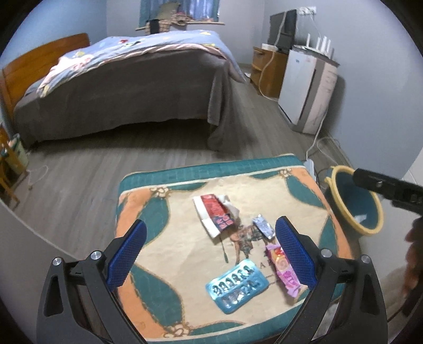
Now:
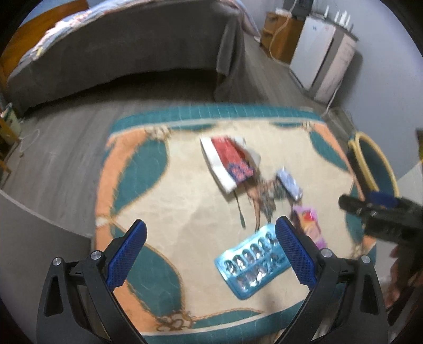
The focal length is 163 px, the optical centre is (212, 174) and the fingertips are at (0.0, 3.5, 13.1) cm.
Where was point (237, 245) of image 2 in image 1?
[222, 275]
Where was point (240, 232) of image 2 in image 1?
[224, 266]
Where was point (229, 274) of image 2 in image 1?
[216, 295]
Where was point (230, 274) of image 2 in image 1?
[217, 295]
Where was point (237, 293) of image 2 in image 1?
[223, 309]
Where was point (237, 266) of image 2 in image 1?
[221, 290]
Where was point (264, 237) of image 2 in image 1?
[242, 269]
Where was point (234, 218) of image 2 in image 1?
[219, 256]
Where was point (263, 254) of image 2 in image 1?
[242, 281]
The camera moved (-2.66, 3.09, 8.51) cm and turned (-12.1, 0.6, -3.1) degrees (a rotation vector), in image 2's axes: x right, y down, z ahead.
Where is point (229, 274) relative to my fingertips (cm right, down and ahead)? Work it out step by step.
Match in image 1: (216, 295)
Lens distortion: too large to triangulate
Depth ~ 17.1 cm
Right of the camera ~ 2.1 cm
Down from the camera ~ 12.1 cm
Offset = (right, down, depth) - fingertips = (2.1, 12.1, 17.1) - (0.0, 3.5, 13.1) = (2.1, 8.6, 4.0) cm
Would closing now pinch that exact spot? no
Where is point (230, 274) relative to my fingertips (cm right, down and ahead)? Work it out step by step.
Match in image 1: (217, 295)
Lens distortion: too large to triangulate
Depth ~ 17.1 cm
Right of the camera ~ 2.3 cm
Down from the camera ~ 12.2 cm
Offset = (right, down, depth) - fingertips = (2.3, 12.2, 17.1) - (0.0, 3.5, 13.1) = (2.3, 8.7, 4.0) cm
Would closing now pinch that exact spot? no
